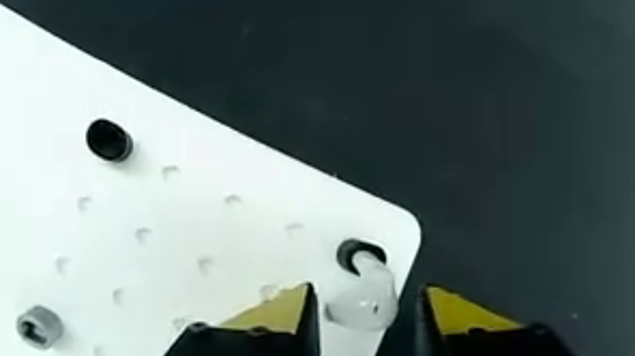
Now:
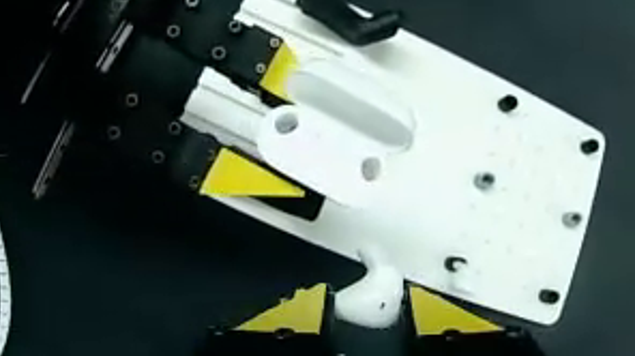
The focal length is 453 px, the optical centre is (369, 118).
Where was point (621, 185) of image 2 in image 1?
hidden
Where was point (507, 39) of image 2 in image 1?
out of view
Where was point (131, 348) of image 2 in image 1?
out of view
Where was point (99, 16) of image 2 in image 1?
out of view
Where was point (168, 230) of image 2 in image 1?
out of view
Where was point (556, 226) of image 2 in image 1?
out of view
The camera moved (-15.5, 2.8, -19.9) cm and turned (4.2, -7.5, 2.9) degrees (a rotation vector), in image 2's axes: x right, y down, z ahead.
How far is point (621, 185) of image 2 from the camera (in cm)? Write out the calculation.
Match in image 1: hidden, so can't triangulate
Estimated depth ≈ 34.0 cm
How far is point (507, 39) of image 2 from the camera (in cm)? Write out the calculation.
Match in image 1: out of view, so can't triangulate
Estimated depth ≈ 34.8 cm
